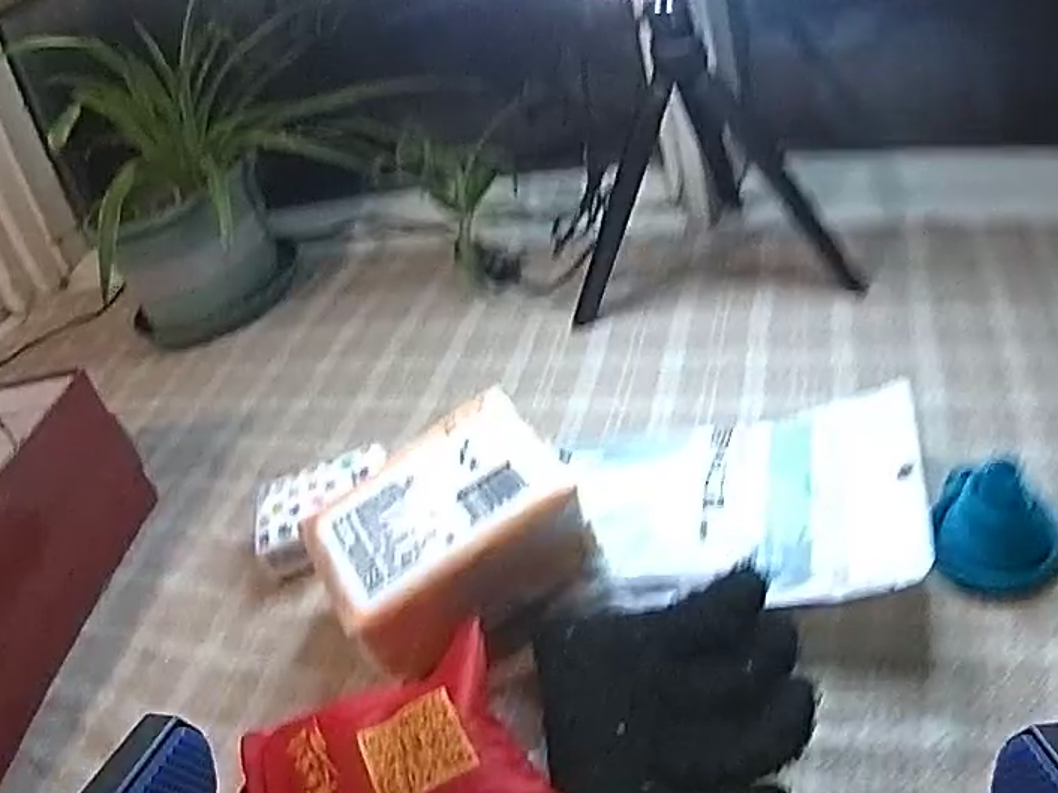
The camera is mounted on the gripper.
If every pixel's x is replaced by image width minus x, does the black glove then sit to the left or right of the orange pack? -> left
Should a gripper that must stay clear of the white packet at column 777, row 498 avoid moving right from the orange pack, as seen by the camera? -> yes
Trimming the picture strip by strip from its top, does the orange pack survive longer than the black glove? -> no
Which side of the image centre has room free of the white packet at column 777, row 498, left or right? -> left
